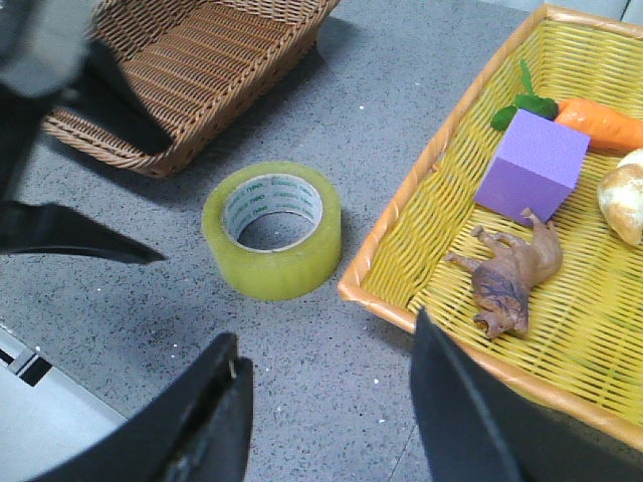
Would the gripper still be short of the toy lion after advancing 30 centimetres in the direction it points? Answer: No.
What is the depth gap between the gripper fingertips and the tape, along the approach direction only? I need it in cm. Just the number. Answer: 23.2
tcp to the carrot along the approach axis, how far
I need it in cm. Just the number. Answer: 34.3
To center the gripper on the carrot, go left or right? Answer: right
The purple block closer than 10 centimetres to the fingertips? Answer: No.
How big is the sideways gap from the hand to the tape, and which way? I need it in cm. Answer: left by 3.8
